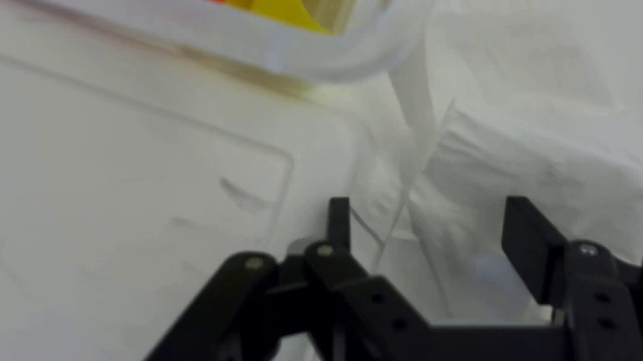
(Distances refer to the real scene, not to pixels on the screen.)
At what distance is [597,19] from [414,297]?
0.501ft

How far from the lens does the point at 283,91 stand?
193mm

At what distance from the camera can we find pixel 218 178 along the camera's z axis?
19.0 cm

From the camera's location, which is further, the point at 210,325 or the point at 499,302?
the point at 499,302

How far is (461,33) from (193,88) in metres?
0.12

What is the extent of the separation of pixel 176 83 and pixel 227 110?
2.4 cm

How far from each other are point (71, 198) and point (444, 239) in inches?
6.04

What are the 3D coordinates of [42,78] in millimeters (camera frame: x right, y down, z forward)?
(-115, -42, 191)

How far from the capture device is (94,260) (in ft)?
0.61

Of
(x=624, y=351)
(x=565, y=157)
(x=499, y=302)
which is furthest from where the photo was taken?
(x=499, y=302)

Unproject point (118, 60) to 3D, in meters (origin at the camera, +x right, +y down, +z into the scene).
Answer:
(-0.085, -0.051, 0.192)

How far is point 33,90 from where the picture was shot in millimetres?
191

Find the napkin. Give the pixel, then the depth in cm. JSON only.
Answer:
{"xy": [516, 171], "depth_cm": 16.7}

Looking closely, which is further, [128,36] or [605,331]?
[128,36]

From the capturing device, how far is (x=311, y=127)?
192mm

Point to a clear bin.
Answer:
[321,51]

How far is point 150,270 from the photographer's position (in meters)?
0.19

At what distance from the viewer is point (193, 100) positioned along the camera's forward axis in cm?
19.2

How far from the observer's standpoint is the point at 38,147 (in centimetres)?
18.9

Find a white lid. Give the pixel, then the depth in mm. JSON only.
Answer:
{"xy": [132, 194], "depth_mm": 189}
